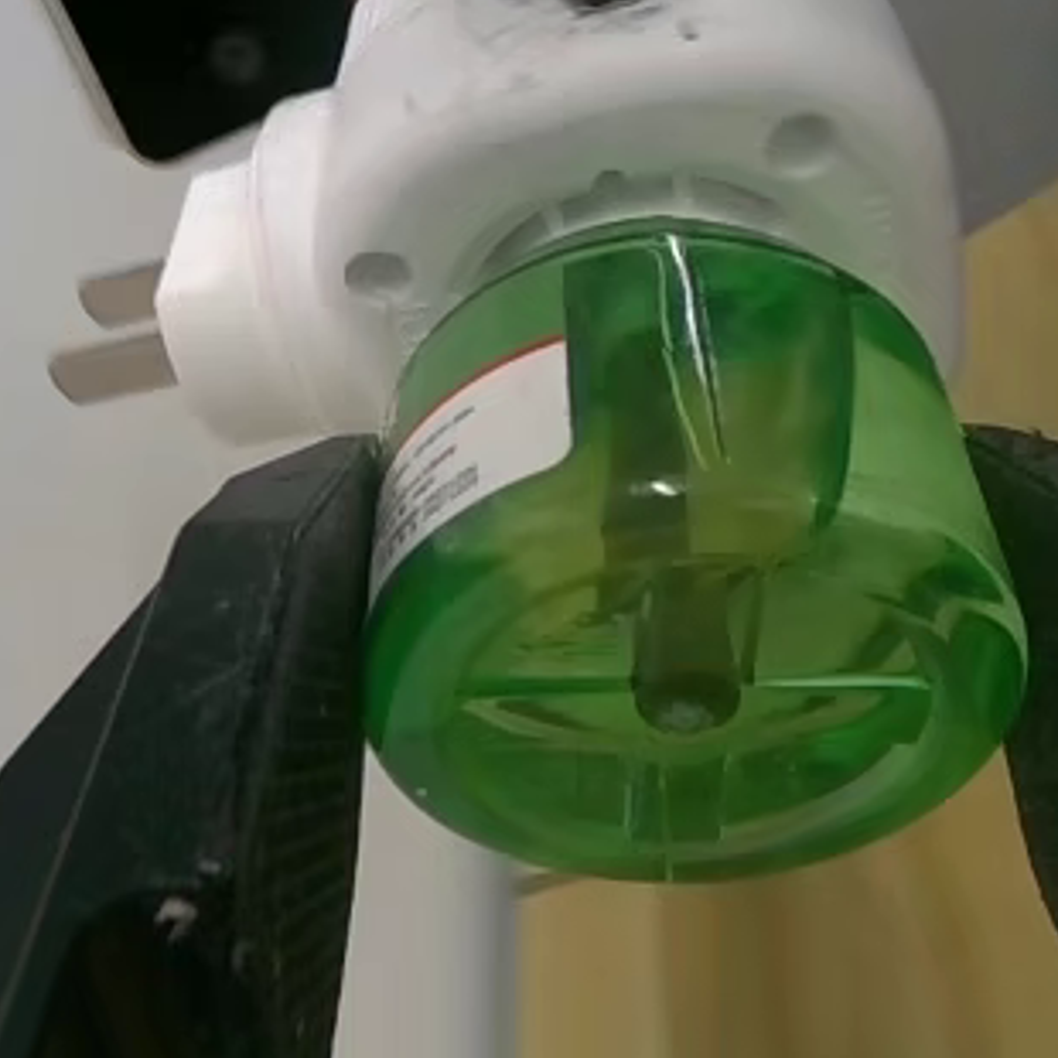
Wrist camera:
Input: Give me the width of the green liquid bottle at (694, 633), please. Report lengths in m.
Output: 0.037 metres
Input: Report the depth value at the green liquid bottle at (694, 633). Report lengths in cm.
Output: 7.9 centimetres
